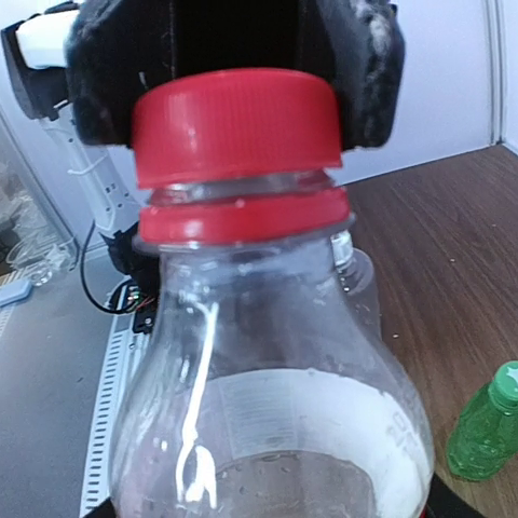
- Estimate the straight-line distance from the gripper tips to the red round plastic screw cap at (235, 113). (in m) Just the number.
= 0.087
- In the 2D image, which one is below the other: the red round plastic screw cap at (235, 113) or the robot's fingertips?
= the robot's fingertips
